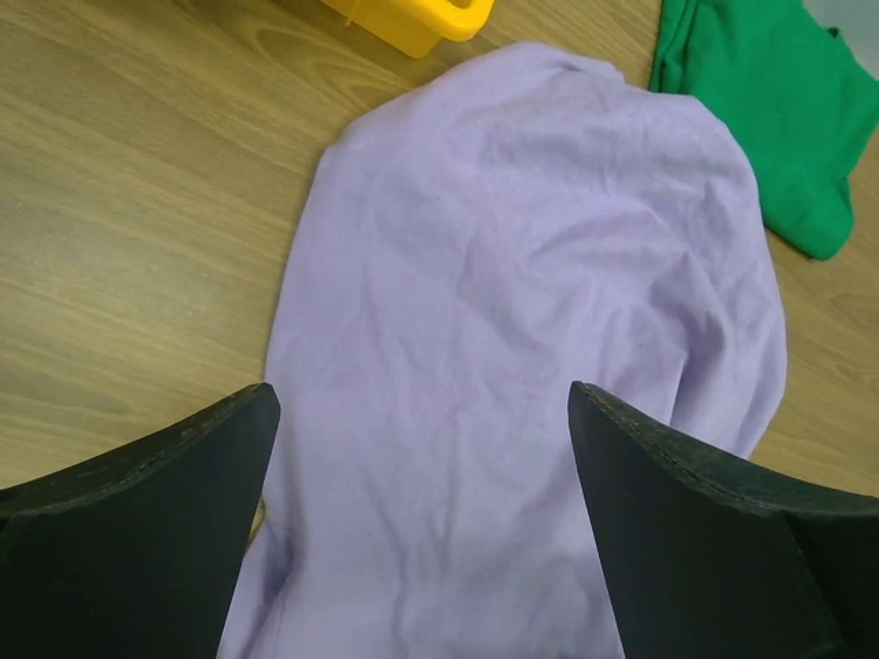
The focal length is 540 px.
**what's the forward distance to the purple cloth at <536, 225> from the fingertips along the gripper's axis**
8.2 in

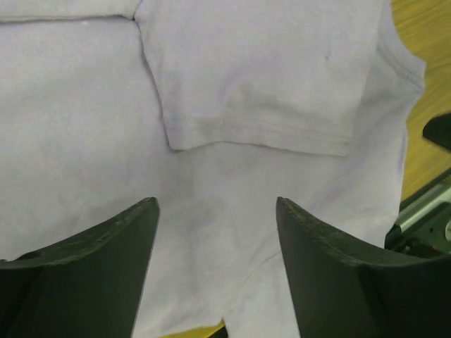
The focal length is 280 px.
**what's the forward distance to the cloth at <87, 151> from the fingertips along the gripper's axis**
1.6 in

